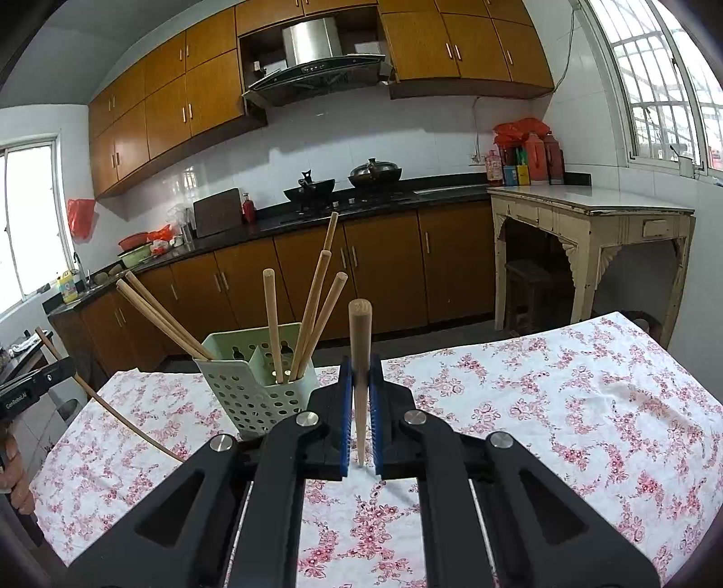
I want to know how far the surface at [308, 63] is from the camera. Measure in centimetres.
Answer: The depth is 108.8 centimetres.
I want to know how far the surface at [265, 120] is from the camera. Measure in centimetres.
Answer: The depth is 156.9 centimetres.
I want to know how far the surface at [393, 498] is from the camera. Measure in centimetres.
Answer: The depth is 22.4 centimetres.
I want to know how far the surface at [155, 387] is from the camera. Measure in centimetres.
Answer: The depth is 44.3 centimetres.
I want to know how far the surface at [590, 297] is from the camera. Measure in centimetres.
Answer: The depth is 62.5 centimetres.
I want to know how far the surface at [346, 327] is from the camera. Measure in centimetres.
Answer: The depth is 159.0 centimetres.
